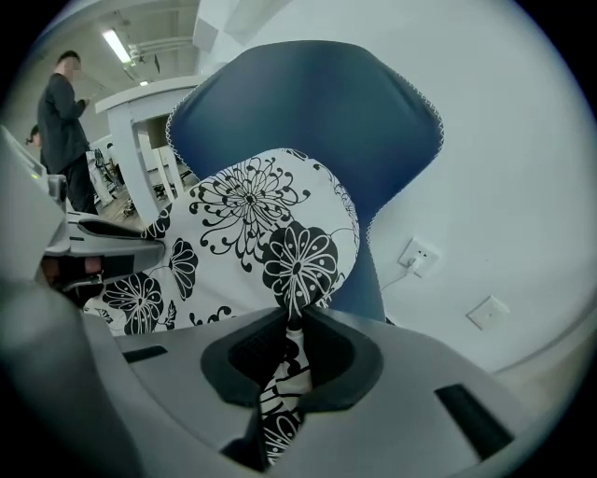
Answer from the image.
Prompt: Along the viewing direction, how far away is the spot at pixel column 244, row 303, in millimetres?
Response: Estimated at 121 millimetres.

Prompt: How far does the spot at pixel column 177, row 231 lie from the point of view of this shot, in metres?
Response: Roughly 0.129 metres.

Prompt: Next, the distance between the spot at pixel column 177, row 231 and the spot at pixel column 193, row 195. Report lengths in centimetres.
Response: I'd say 4.4 centimetres.

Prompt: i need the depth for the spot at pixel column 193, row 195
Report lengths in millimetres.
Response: Around 130 millimetres.

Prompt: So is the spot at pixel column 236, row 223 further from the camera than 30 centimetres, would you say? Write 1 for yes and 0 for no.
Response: 0

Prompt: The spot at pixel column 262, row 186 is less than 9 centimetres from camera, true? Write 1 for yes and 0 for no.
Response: 0

